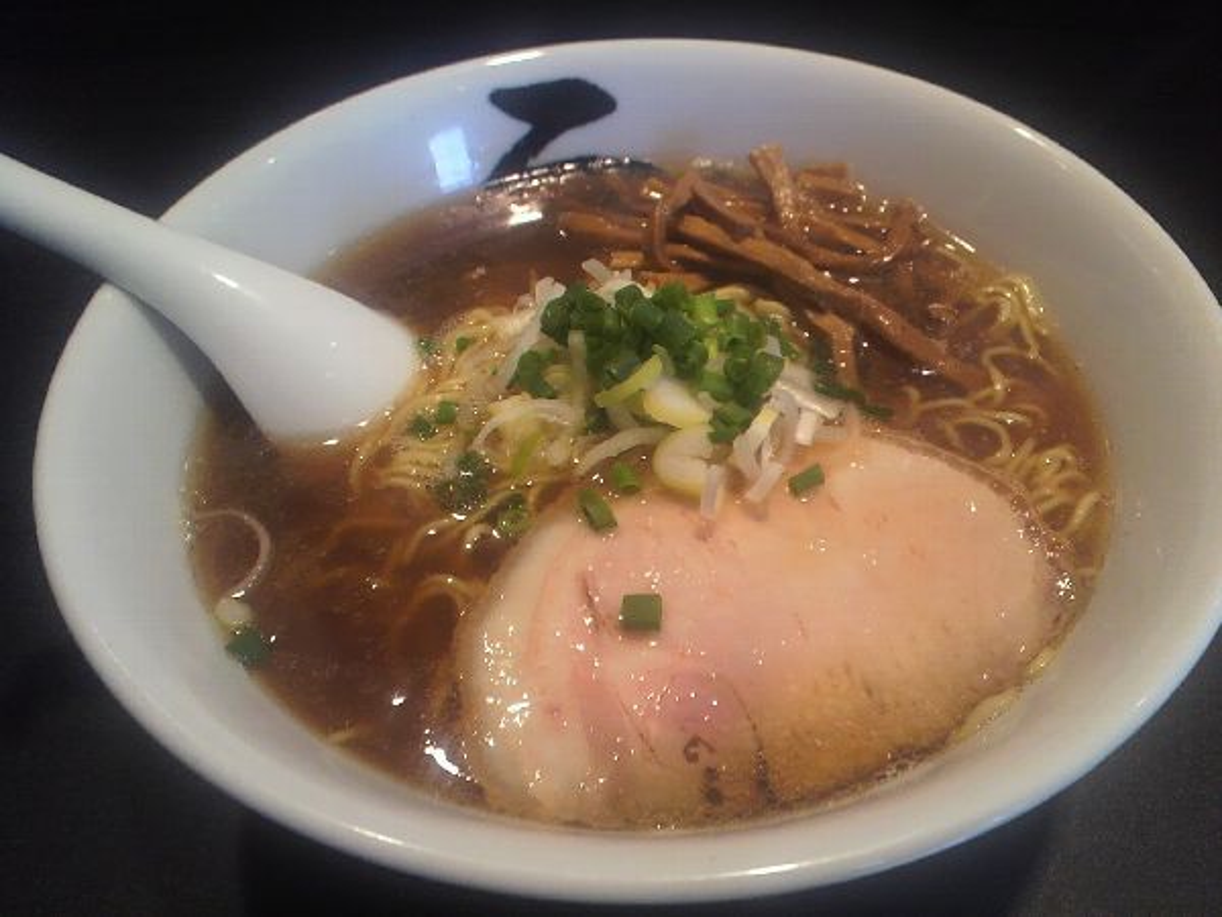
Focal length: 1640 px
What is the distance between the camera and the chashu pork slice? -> The depth is 268 millimeters.
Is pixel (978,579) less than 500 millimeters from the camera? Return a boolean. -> True
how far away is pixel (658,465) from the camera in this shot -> Maybe 284 millimeters.
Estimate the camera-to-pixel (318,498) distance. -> About 302 millimeters from the camera.
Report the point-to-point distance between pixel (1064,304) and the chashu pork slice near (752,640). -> I'd say 98 millimeters.
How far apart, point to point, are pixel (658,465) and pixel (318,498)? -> The distance is about 65 millimeters.
